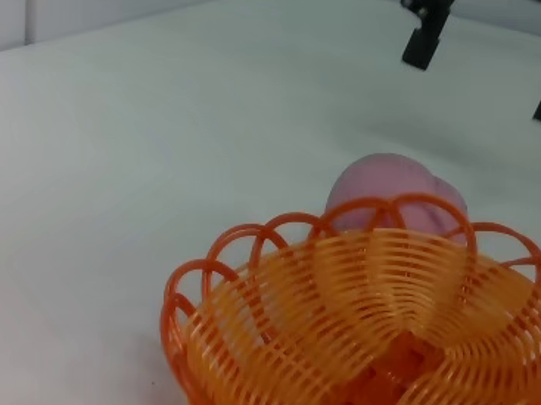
Depth estimate for the spot at (44, 218), please. (Unit: centimetres) No need to be exact.
46
which one closer to camera, the spot at (227, 376) or the spot at (515, 115)?
spot at (227, 376)
Estimate the camera's range to the spot at (217, 203). (Unit: centimetres) No need to be exact.
49
Would you say the spot at (134, 399) or the spot at (154, 13) is farther from the camera?
spot at (154, 13)
What is the depth value of the spot at (292, 305), in centimetres? No need to be exact.
36
